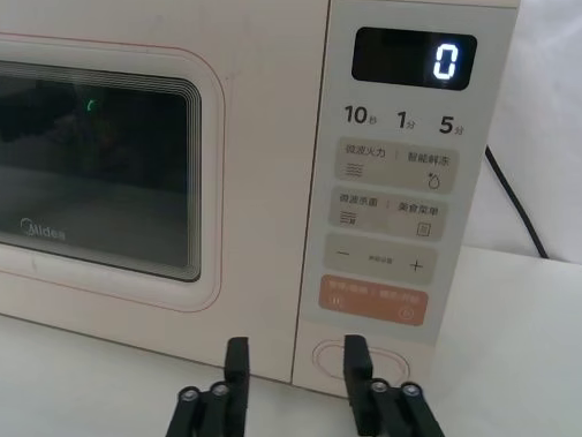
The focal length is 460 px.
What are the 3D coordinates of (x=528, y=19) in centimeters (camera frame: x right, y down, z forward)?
(22.9, -19.2, 43.5)

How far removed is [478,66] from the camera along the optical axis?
202mm

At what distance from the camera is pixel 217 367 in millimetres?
311

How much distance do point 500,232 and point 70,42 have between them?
48.4 cm

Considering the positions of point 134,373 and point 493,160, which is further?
point 493,160

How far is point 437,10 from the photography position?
0.196 meters

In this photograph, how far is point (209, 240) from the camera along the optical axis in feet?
0.886

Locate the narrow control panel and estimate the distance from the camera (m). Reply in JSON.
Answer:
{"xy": [415, 153], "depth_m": 0.223}

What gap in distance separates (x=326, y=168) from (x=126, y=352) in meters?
0.209

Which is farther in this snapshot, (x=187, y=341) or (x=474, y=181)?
(x=187, y=341)

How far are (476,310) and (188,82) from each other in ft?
1.082

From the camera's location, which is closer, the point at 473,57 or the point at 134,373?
the point at 473,57

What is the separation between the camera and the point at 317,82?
0.721 ft

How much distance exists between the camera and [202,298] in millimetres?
286

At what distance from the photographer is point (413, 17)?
0.654 feet

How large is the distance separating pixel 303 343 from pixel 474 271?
28.1 centimetres

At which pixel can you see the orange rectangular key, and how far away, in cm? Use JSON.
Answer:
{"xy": [377, 298], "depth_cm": 25.7}

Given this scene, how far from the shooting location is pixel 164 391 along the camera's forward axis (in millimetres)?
299

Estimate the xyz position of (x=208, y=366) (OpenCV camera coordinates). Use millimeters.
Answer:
(-59, 105, 324)

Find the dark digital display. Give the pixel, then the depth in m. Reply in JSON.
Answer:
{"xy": [415, 58], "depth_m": 0.206}

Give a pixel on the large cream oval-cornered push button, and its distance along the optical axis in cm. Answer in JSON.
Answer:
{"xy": [390, 366], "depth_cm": 27.3}
